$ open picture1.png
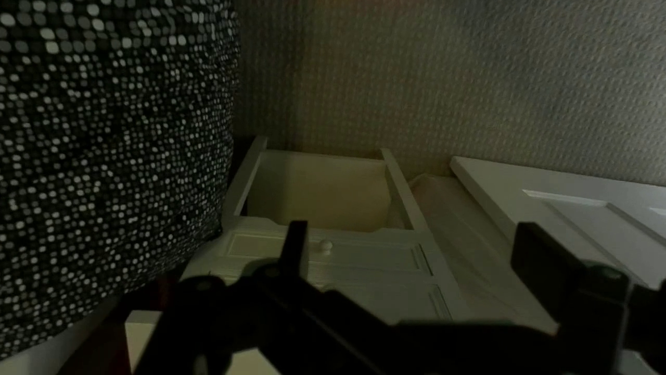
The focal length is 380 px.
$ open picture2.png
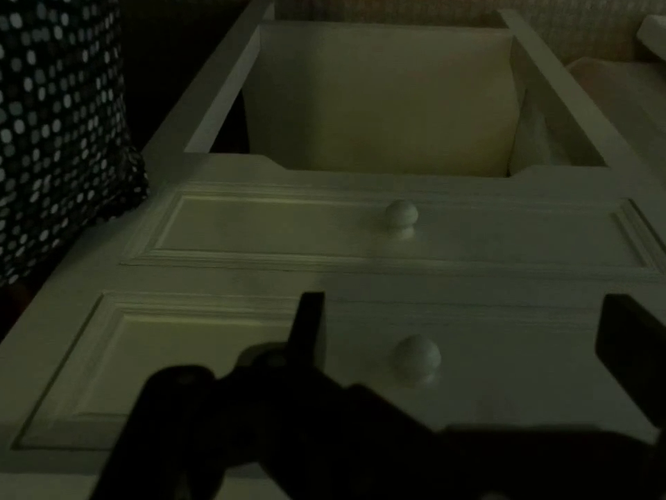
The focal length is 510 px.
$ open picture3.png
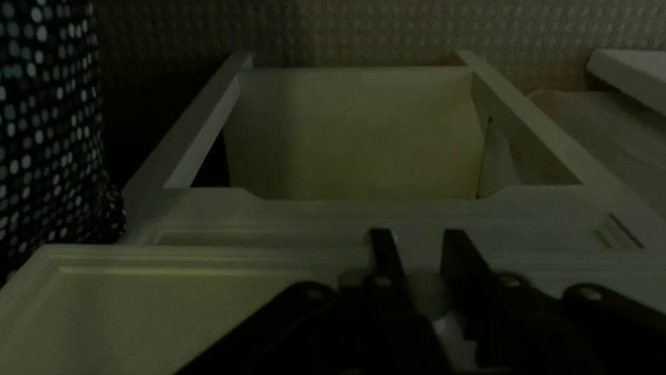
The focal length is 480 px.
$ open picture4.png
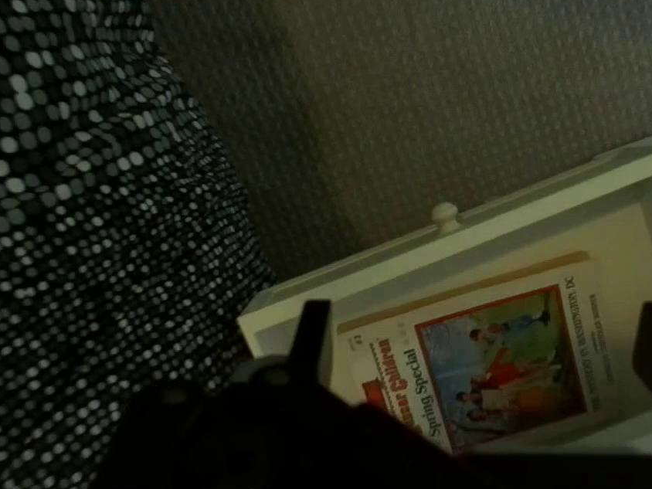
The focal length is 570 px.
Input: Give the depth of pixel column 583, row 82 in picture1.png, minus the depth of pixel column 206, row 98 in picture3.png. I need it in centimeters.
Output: 43 centimeters
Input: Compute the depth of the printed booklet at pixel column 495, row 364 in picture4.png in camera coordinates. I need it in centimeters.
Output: 43 centimeters
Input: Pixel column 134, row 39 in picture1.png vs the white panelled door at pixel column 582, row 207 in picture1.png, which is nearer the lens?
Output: pixel column 134, row 39 in picture1.png
